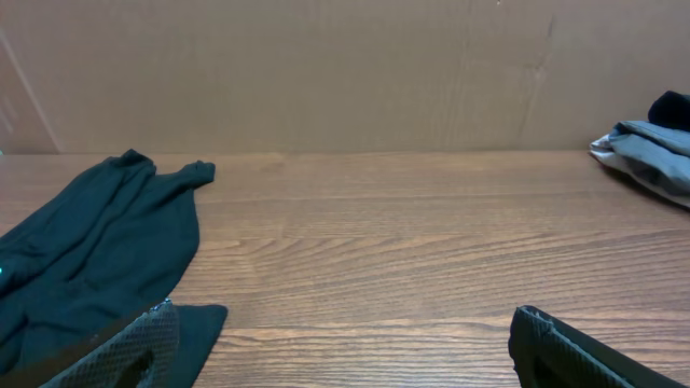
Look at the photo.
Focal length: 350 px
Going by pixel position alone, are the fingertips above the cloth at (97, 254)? No.
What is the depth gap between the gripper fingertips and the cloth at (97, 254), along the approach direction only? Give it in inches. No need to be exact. About 9 in.
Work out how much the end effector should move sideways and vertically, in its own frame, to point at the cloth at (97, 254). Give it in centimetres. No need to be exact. You'd move 26 cm left and 14 cm down.
